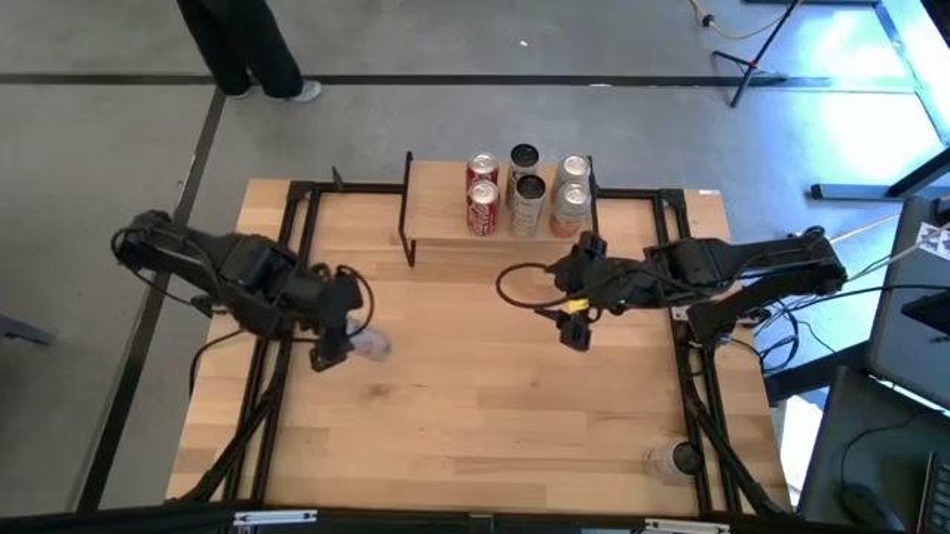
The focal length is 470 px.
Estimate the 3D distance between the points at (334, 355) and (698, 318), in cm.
68.0
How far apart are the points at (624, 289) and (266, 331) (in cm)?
69.3
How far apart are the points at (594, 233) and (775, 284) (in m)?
0.313
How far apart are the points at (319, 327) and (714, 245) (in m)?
0.572
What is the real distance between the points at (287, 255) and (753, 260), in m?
0.608
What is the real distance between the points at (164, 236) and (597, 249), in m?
0.614
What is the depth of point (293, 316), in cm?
68.7
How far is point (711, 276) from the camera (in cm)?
57.5
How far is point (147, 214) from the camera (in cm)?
65.9
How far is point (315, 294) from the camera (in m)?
0.597
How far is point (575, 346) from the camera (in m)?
0.678
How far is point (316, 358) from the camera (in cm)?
70.0
